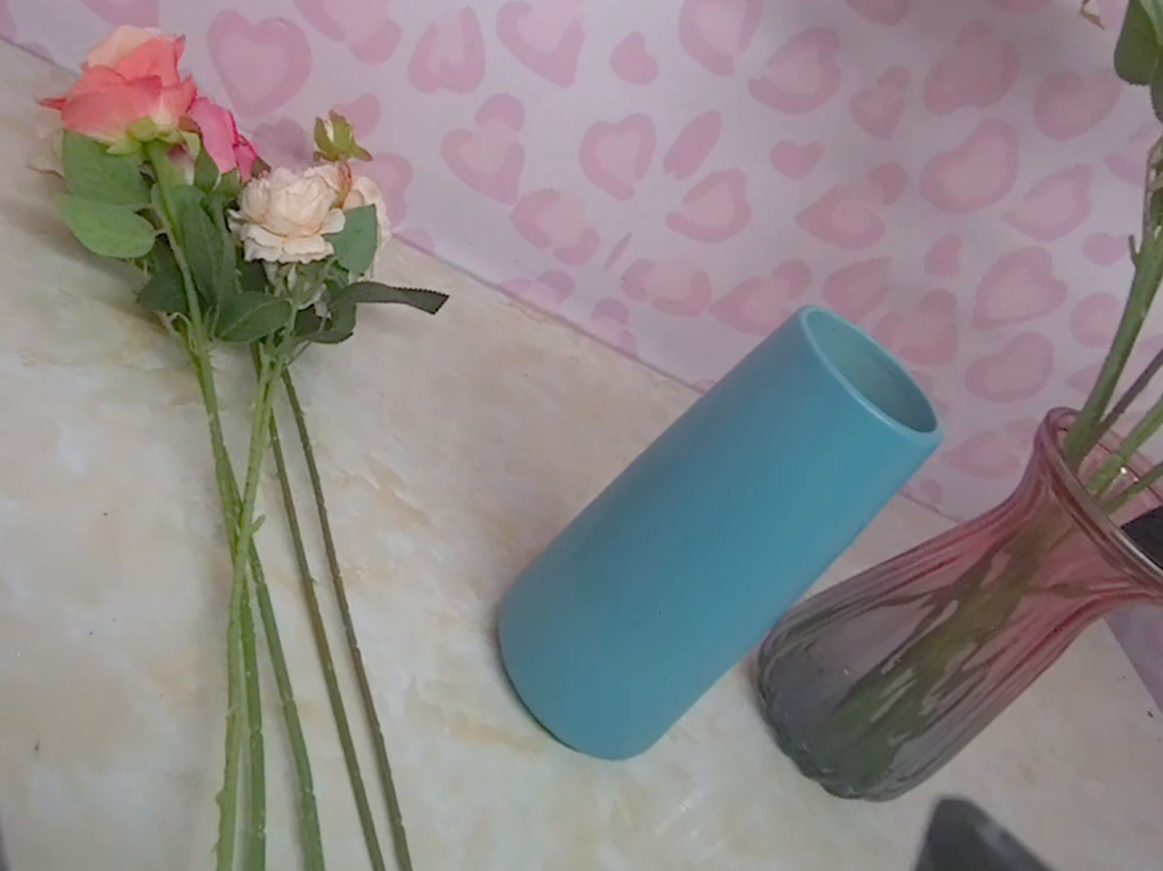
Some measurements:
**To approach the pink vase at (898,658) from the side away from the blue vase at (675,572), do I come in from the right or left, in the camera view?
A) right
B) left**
A

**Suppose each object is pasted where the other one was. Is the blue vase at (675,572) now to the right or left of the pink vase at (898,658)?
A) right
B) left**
A

